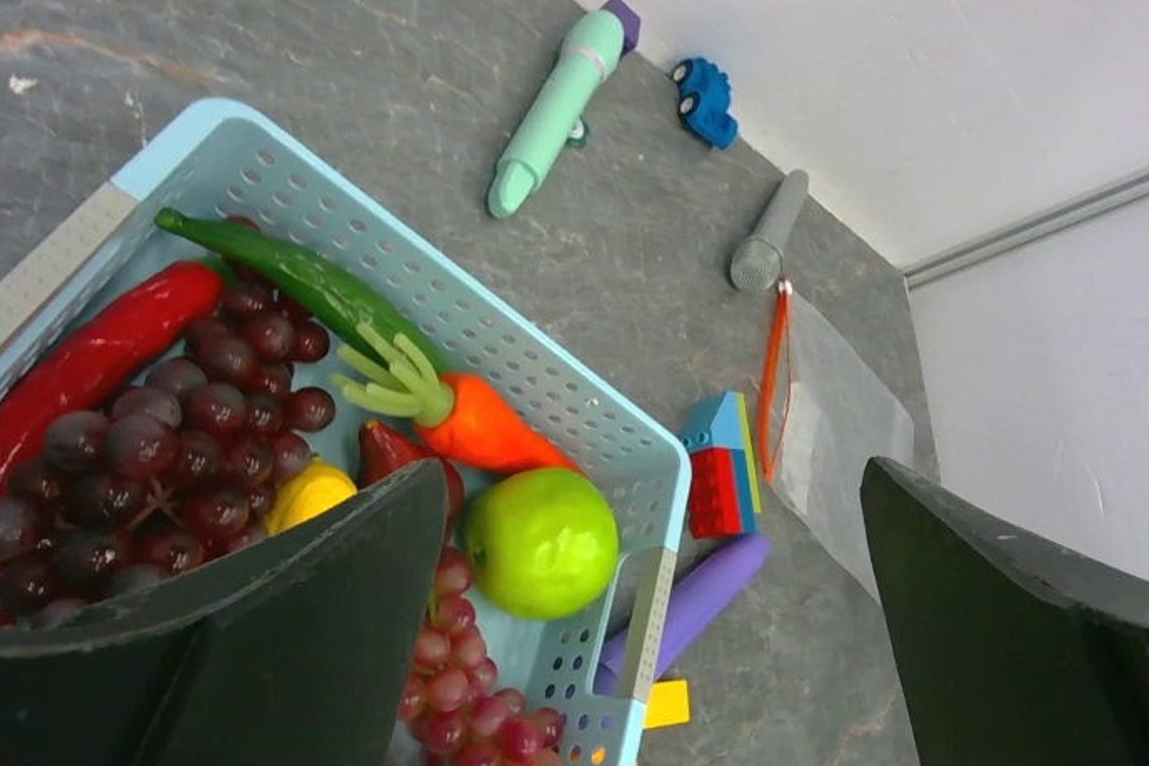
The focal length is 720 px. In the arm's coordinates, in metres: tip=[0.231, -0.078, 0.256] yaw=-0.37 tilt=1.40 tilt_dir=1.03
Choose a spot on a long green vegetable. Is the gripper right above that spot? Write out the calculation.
Long green vegetable: at (302, 279)
Going straight down, the gripper lands at: (237, 602)
Error right in the picture ≈ -0.023 m, ignoring height (the point only appears right of the landing spot because of the viewpoint)
Error up in the picture ≈ 0.125 m
Picture right, in the arm's axes = (cos(yaw), sin(yaw)) = (cos(-0.37), sin(-0.37)) = (0.932, -0.362)
Picture up, in the arm's axes = (-sin(yaw), cos(yaw)) = (0.362, 0.932)
Move = error right × picture right + error up × picture up = -0.023 × (0.932, -0.362) + 0.125 × (0.362, 0.932) = (0.024, 0.125) m
New position = tip + move = (0.231, -0.078) + (0.024, 0.125) = (0.255, 0.047) m
Distance to move = √(0.024² + 0.125²) = 0.127 m
Lined up (within 0.02 m)? 0.127 ≥ 0.02, so no
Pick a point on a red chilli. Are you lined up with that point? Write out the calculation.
Red chilli: at (87, 364)
Going straight down, the gripper lands at: (237, 602)
Error right in the picture ≈ -0.080 m
Error up in the picture ≈ 0.074 m
Picture right, in the arm's axes = (cos(yaw), sin(yaw)) = (cos(-0.37), sin(-0.37)) = (0.932, -0.362)
Picture up, in the arm's axes = (-sin(yaw), cos(yaw)) = (0.362, 0.932)
Move = error right × picture right + error up × picture up = -0.080 × (0.932, -0.362) + 0.074 × (0.362, 0.932) = (-0.048, 0.098) m
New position = tip + move = (0.231, -0.078) + (-0.048, 0.098) = (0.183, 0.020) m
Distance to move = √((-0.048)² + 0.098²) = 0.109 m
Lined up (within 0.02 m)? 0.109 ≥ 0.02, so no
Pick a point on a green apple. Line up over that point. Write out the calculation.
Green apple: at (542, 541)
Going straight down, the gripper lands at: (237, 602)
Error right in the picture ≈ 0.107 m
Error up in the picture ≈ 0.033 m
Picture right, in the arm's axes = (cos(yaw), sin(yaw)) = (cos(-0.37), sin(-0.37)) = (0.932, -0.362)
Picture up, in the arm's axes = (-sin(yaw), cos(yaw)) = (0.362, 0.932)
Move = error right × picture right + error up × picture up = 0.107 × (0.932, -0.362) + 0.033 × (0.362, 0.932) = (0.112, -0.008) m
New position = tip + move = (0.231, -0.078) + (0.112, -0.008) = (0.343, -0.086) m
Distance to move = √(0.112² + (-0.008)²) = 0.112 m
Lined up before the move (within 0.02 m)? 0.112 ≥ 0.02, so no
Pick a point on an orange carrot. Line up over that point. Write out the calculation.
Orange carrot: at (487, 423)
Going straight down, the gripper lands at: (237, 602)
Error right in the picture ≈ 0.074 m
Error up in the picture ≈ 0.087 m
Picture right, in the arm's axes = (cos(yaw), sin(yaw)) = (cos(-0.37), sin(-0.37)) = (0.932, -0.362)
Picture up, in the arm's axes = (-sin(yaw), cos(yaw)) = (0.362, 0.932)
Move = error right × picture right + error up × picture up = 0.074 × (0.932, -0.362) + 0.087 × (0.362, 0.932) = (0.100, 0.054) m
New position = tip + move = (0.231, -0.078) + (0.100, 0.054) = (0.331, -0.024) m
Distance to move = √(0.100² + 0.054²) = 0.114 m
Lined up before the move (within 0.02 m)? 0.114 ≥ 0.02, so no
